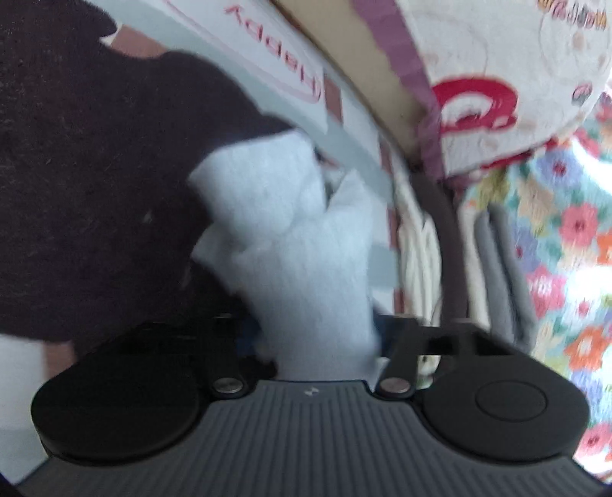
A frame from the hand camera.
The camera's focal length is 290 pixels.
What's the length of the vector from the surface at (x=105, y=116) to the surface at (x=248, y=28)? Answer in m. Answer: 0.169
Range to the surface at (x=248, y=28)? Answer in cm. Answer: 20.0
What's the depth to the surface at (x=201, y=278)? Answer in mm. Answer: 141
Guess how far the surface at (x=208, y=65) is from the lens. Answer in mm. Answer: 161
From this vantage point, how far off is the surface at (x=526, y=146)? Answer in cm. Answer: 51.0
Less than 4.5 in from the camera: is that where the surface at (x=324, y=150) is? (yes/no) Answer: No.
